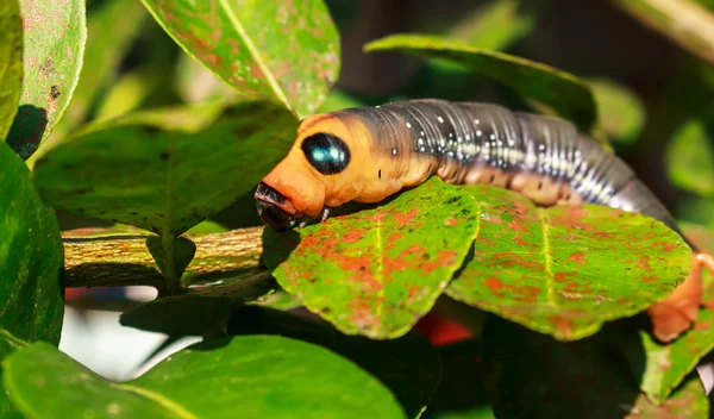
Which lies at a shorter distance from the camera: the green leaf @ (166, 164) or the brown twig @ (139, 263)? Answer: the green leaf
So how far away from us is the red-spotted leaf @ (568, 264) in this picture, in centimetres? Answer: about 19.2 cm
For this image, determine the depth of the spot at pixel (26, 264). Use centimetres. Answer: about 18.4 cm
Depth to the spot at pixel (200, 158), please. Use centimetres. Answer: about 17.0 cm
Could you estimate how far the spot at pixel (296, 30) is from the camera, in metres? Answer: about 0.245 m
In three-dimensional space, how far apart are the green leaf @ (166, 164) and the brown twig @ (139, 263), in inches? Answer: about 1.5 in
